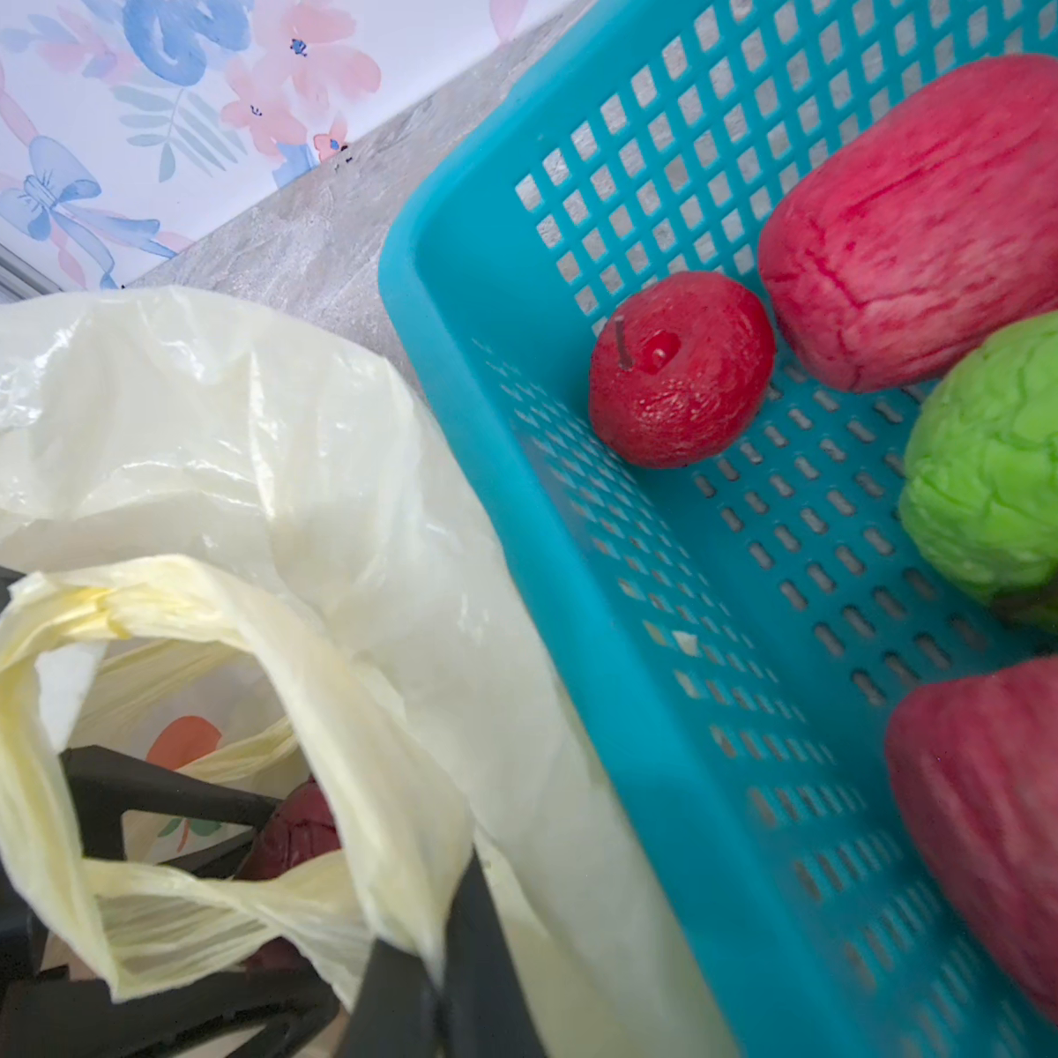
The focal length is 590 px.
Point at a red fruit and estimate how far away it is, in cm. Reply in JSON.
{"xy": [681, 358], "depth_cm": 18.3}
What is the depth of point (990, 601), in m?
0.139
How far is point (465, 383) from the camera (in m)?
0.149
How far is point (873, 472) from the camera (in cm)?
18.4
